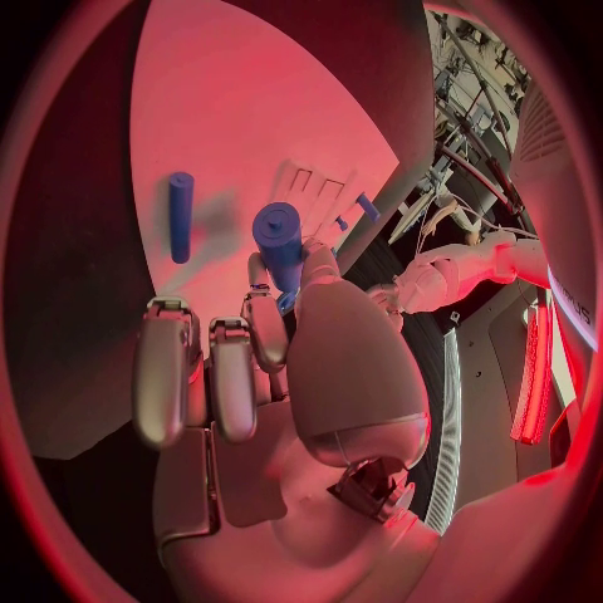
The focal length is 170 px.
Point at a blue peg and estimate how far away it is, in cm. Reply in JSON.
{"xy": [181, 217], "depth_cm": 8.1}
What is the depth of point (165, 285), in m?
0.122
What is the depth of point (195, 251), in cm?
12.5
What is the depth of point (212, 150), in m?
0.079
